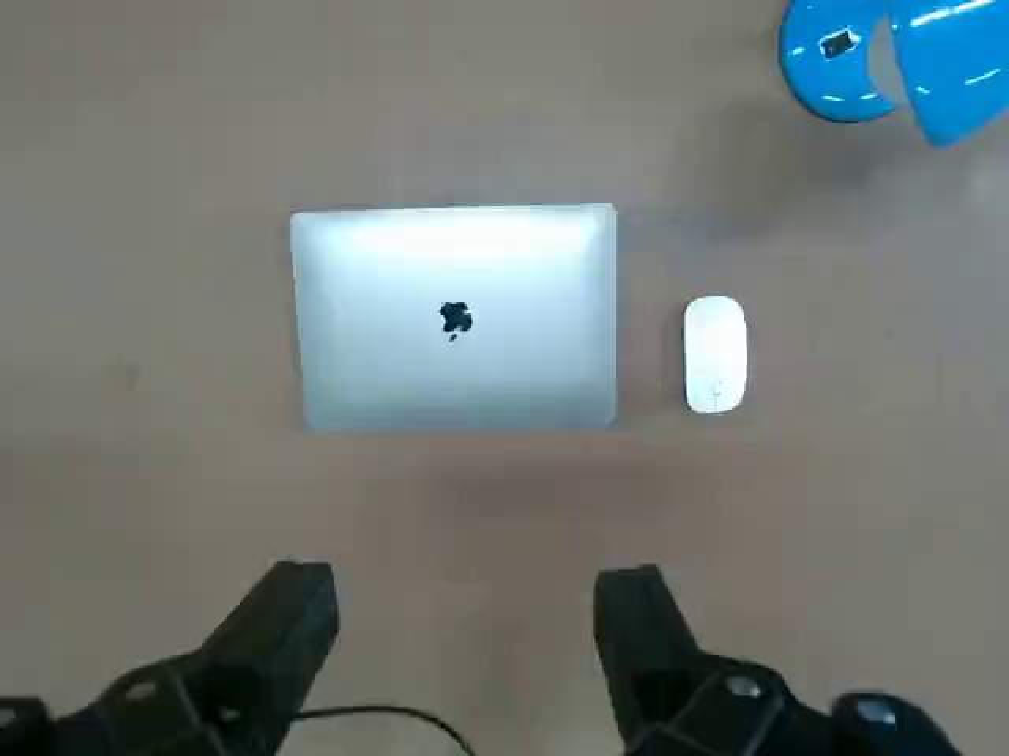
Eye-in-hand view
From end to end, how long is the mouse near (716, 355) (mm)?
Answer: Roughly 112 mm.
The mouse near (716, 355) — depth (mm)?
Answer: Roughly 579 mm.
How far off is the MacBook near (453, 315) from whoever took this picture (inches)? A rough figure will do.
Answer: Roughly 23 in.
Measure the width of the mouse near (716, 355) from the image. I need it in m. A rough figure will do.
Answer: Roughly 0.06 m.
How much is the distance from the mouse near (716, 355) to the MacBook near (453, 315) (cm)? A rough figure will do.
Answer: Roughly 25 cm.
